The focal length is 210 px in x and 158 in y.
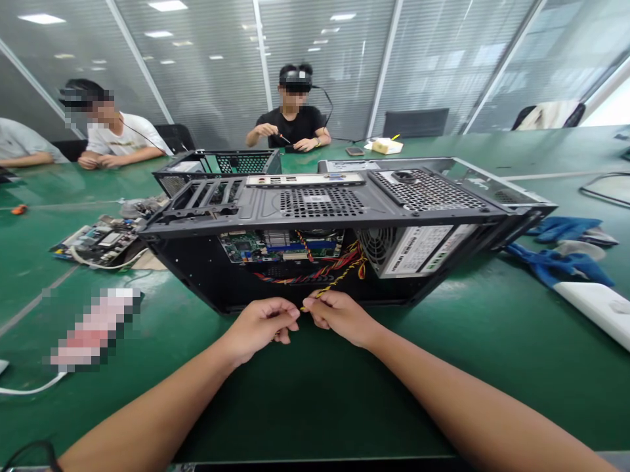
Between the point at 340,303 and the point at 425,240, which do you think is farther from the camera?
the point at 340,303

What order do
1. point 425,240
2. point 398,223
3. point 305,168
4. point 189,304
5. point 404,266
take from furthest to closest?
point 305,168 → point 189,304 → point 404,266 → point 425,240 → point 398,223

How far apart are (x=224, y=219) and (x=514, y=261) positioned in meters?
0.635

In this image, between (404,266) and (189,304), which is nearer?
(404,266)

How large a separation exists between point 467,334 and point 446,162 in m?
0.657

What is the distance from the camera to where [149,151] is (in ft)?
4.097

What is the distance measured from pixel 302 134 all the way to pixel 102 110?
4.042ft

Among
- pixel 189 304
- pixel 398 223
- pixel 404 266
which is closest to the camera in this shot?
pixel 398 223

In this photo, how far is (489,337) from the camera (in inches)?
14.10

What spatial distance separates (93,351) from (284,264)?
362 mm

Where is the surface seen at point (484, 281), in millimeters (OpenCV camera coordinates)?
(341, 125, 469)

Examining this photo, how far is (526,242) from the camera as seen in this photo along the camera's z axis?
601mm

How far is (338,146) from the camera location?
1386mm

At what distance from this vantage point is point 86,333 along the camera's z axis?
0.323 m

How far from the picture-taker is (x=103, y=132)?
1.196 m

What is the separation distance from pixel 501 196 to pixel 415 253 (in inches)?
29.21

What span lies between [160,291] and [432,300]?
0.546 metres

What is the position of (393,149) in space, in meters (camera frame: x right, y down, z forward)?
(0.409, -0.614, 1.192)

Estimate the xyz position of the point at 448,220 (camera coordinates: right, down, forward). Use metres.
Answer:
(0.121, -0.018, 0.211)

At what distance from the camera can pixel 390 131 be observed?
1.711 meters

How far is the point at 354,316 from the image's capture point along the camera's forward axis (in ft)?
0.955

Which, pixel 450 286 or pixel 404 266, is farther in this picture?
pixel 450 286

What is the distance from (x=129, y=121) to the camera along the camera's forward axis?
1189 millimetres
